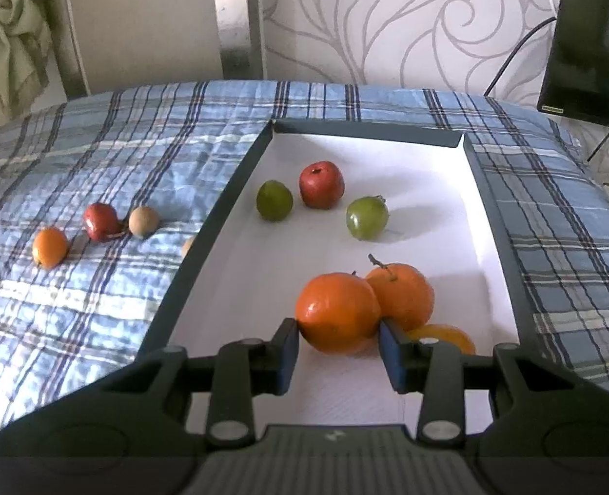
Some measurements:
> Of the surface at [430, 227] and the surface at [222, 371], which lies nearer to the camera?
surface at [222, 371]
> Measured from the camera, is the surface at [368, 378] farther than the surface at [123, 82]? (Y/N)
N.
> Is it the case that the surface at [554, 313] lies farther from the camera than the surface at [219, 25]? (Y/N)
N.
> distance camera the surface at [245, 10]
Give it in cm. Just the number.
43.8
